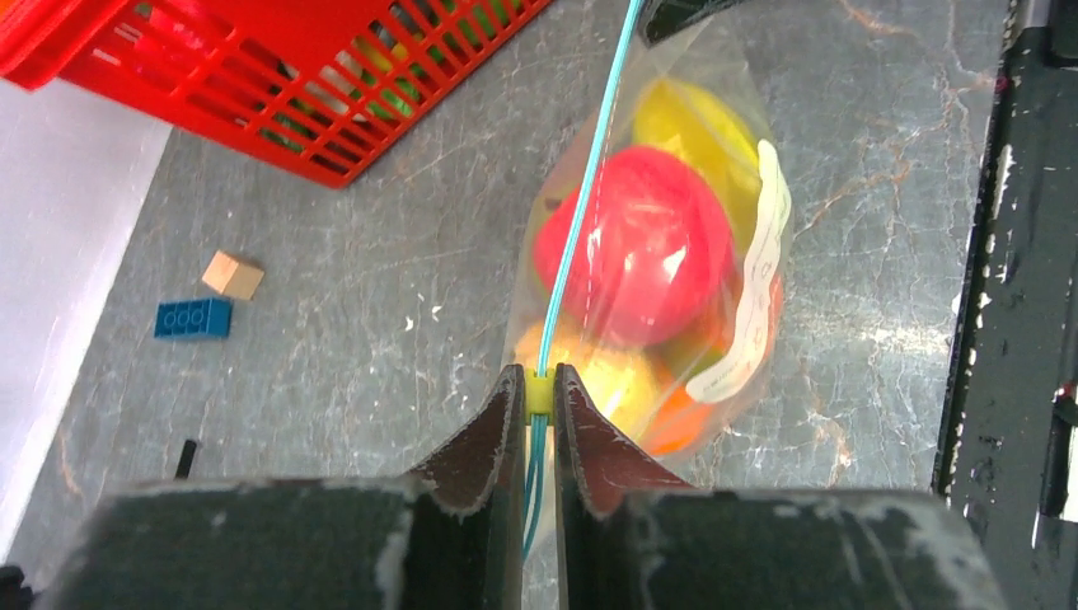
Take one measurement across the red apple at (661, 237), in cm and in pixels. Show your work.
Real size ≈ 7.6 cm
Edge pixels: (630, 346), (683, 163)
Size in the image = √((683 - 630)² + (346 - 163)²) = 191 px
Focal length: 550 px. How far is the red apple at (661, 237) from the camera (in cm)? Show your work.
Distance = focal length × real size / size in the image = 550 × 7.6 / 191 = 21.9 cm
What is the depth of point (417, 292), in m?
0.427
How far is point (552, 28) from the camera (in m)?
0.440
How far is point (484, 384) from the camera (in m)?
0.392
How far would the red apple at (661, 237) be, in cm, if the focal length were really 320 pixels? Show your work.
Distance = focal length × real size / size in the image = 320 × 7.6 / 191 = 12.7 cm
